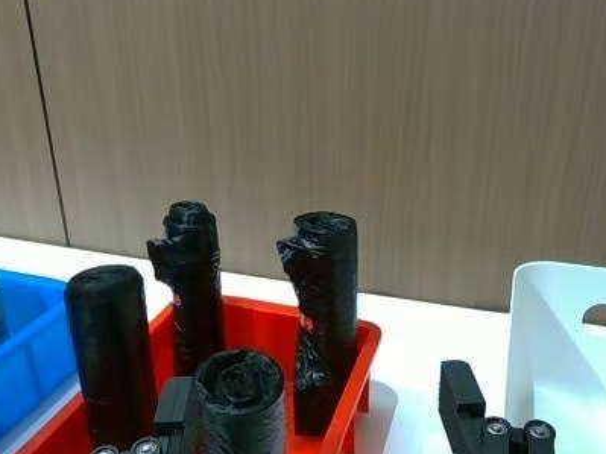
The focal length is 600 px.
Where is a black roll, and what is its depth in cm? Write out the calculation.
Position in the image: (105, 296)
Edges: (75, 362), (149, 353)
Size in the image = sqrt((149 - 75)^2 + (362 - 353)^2) = 75 px
True size: about 4.2 cm
Distance = focal length * true size / size in the image = 600 * 4.2 / 75 = 33.6 cm
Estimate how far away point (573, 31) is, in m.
0.50
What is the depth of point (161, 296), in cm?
64.7
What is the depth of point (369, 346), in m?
0.44
